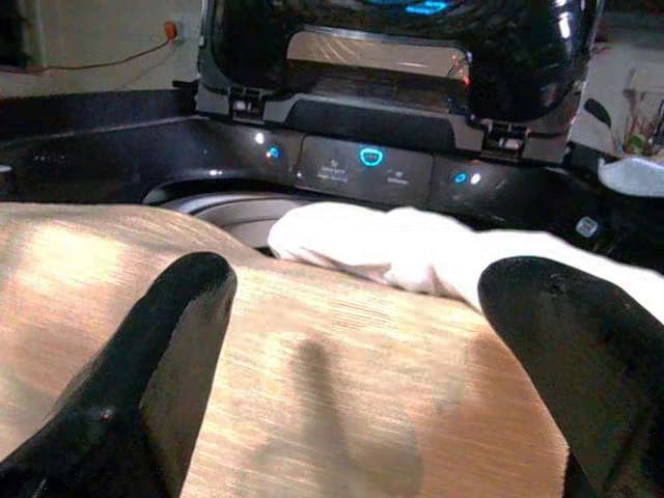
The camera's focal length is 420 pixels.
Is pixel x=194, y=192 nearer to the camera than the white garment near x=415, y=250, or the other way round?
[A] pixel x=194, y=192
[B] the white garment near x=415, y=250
[B]
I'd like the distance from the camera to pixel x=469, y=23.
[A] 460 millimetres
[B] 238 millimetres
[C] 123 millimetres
[A]
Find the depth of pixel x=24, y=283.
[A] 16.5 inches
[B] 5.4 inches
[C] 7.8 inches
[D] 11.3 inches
[C]
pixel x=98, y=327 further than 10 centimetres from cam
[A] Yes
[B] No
[A]
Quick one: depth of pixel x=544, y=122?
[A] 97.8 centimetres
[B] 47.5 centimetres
[B]
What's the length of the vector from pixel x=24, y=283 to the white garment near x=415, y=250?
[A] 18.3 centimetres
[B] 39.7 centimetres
[A]
